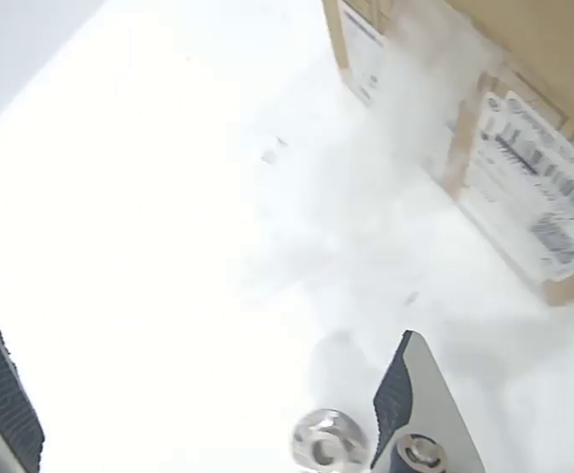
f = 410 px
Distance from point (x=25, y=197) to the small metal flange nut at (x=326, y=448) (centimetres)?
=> approximately 41.6 cm
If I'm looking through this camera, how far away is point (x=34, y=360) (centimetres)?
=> approximately 37.7 cm
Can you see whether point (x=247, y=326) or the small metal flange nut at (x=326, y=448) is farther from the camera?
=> point (x=247, y=326)
